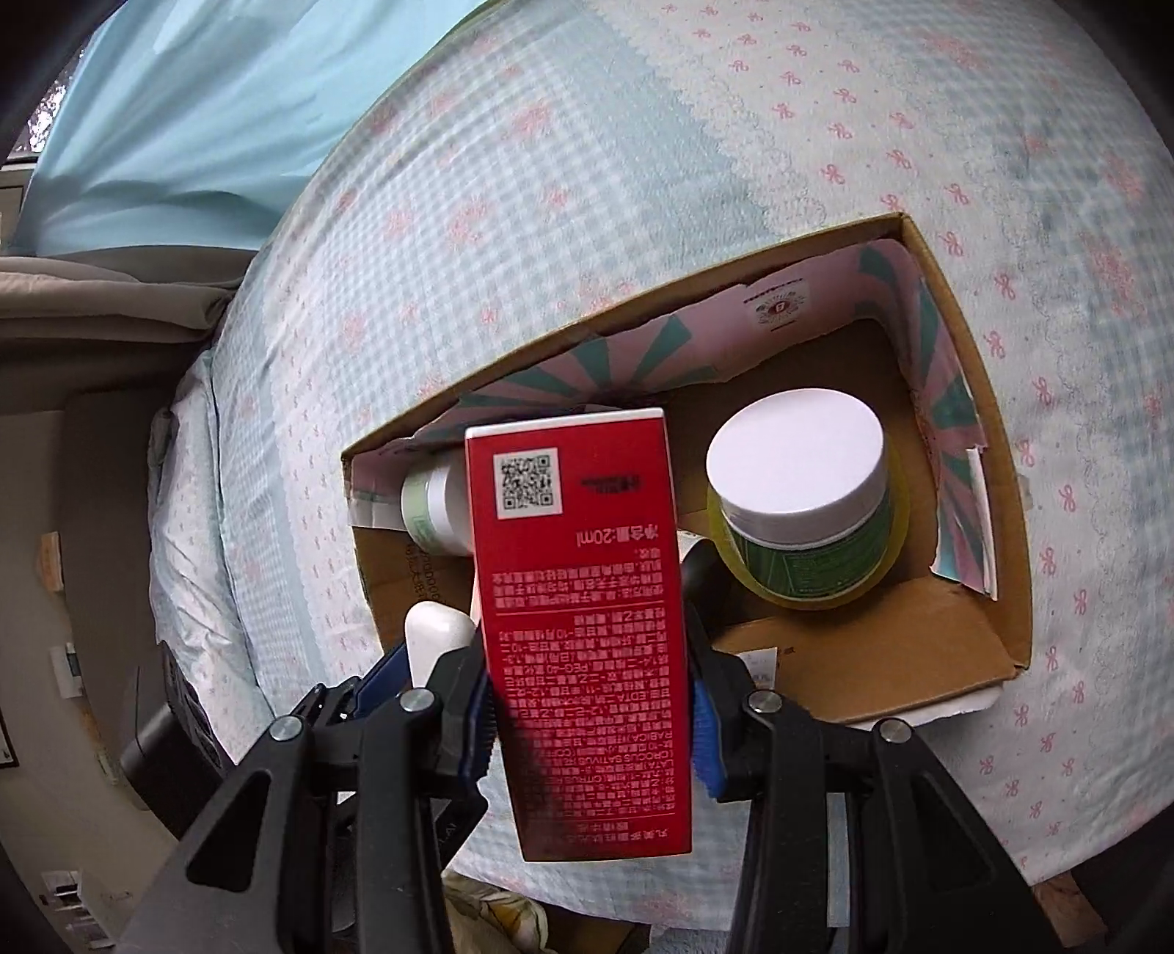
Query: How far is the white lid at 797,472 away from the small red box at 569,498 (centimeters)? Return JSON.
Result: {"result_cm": 9.4}
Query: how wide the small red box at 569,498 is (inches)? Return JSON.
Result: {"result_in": 1.6}
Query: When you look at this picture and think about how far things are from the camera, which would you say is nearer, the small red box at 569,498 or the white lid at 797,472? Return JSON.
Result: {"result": "small red box"}
